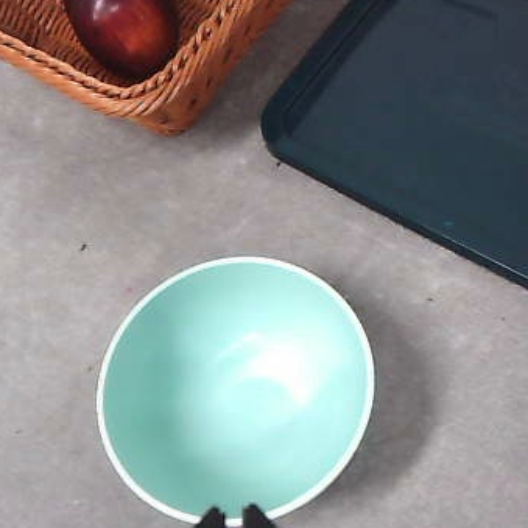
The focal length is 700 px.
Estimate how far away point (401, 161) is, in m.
0.373
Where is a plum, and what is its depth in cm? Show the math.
Location: (122, 24)
Edge pixels: (77, 37), (178, 37)
Size in pixels = 178 − 77 = 101 px
Physical size ≈ 5.8 cm
Distance from the camera = focal length × physical size ÷ size in pixels = 700 × 5.8 ÷ 101 = 40.2 cm
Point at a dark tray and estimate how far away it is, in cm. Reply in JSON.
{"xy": [499, 145], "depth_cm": 36.1}
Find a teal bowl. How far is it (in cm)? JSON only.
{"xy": [234, 387], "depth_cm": 34.7}
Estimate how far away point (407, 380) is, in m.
0.335
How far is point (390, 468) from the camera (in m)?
0.323
